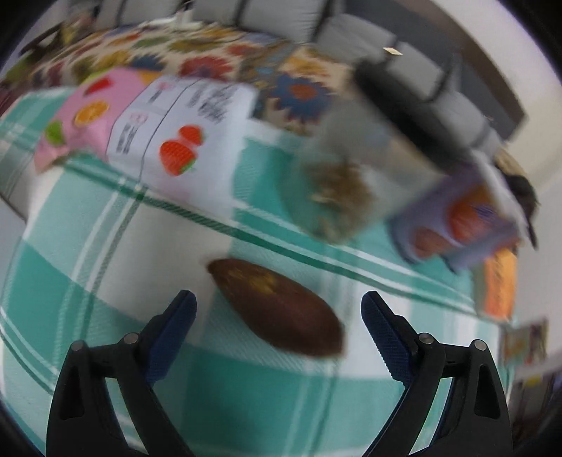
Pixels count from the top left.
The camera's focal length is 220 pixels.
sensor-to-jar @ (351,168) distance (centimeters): 11.9
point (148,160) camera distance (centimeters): 12.1
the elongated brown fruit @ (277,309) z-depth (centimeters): 10.6
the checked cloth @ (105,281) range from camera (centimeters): 10.5
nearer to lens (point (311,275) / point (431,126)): point (431,126)
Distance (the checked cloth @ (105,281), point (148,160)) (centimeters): 8.5
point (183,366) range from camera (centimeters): 10.1
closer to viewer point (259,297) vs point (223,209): point (259,297)
